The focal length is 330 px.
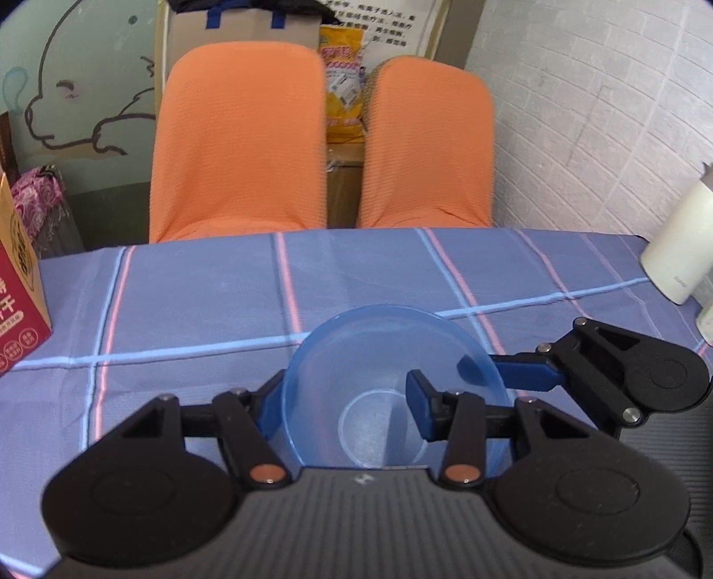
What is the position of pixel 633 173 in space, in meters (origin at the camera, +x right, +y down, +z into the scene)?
(0.603, -0.276, 0.532)

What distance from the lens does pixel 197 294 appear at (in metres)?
0.23

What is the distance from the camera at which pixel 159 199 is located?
22.25 inches

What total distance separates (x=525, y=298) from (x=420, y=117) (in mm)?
568

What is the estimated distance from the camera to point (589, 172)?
65.5 centimetres

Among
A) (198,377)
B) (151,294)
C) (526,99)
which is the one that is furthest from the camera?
(526,99)

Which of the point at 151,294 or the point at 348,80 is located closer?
the point at 151,294

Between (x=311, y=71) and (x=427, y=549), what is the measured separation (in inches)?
27.64

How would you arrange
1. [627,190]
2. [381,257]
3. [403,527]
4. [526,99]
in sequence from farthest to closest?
[526,99] → [627,190] → [381,257] → [403,527]

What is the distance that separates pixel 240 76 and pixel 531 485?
0.71 meters

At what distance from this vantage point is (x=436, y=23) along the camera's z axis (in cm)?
86.7

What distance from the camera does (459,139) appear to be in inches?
29.63

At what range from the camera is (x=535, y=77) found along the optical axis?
730 mm

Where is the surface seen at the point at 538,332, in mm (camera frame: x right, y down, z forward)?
(160, 34, 282)

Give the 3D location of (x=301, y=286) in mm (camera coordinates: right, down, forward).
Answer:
(-53, -7, 263)

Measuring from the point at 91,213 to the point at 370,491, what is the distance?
151.6 cm

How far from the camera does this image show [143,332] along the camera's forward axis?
202 mm

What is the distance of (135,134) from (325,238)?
3.658 ft

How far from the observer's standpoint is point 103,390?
163mm

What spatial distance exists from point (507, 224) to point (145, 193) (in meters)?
1.34

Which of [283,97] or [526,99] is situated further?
[526,99]

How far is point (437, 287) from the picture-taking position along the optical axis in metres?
0.29

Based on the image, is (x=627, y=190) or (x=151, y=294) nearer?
(x=151, y=294)
